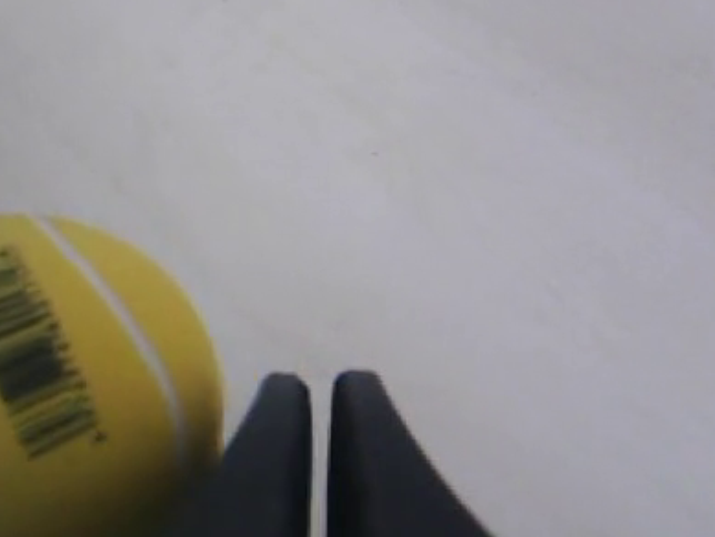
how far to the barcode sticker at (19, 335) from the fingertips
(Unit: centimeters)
4.1
